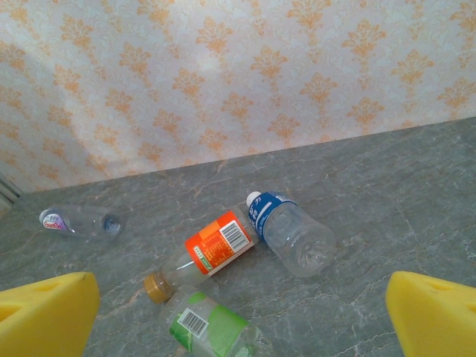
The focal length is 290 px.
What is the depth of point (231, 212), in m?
0.387
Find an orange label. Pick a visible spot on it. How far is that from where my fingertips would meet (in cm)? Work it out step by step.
Where the fingertips would meet: pixel (242, 285), depth: about 9.3 cm
Orange label: pixel (224, 239), depth: about 36.8 cm
Ahead = object depth - fingertip depth = 36.8 - 9.3 = 27.5 cm
Right of the fingertips: about -2.2 cm
Down from the fingertips: about 4.5 cm
Distance = sqrt(ahead^2 + right^2 + down^2) = sqrt(27.5^2 + (-2.2)^2 + 4.5^2) = 28.0 cm
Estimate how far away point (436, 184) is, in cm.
39.9
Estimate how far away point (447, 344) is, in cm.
6.8
